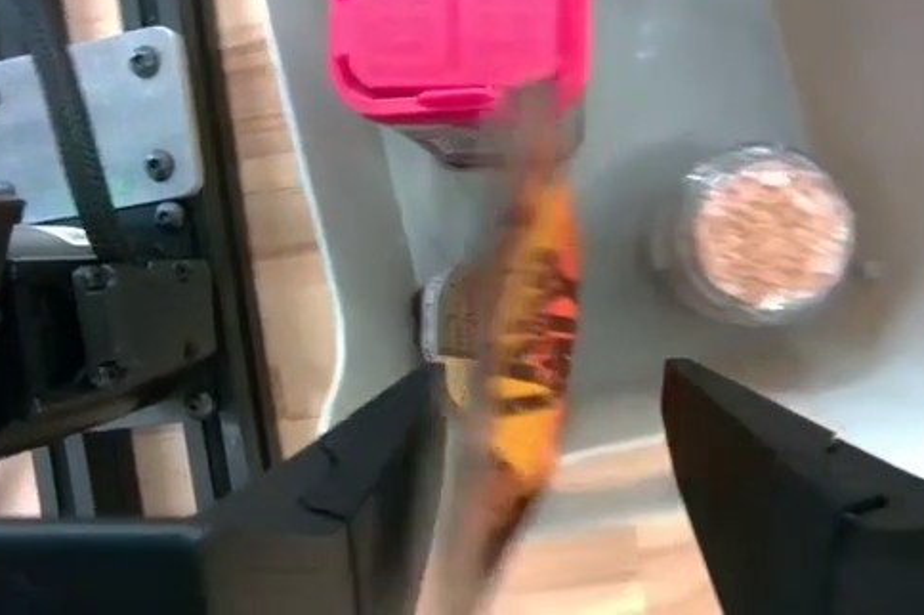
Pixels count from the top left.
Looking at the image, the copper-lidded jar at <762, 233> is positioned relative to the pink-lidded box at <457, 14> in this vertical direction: down.
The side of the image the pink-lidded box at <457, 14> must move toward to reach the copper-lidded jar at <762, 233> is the right.
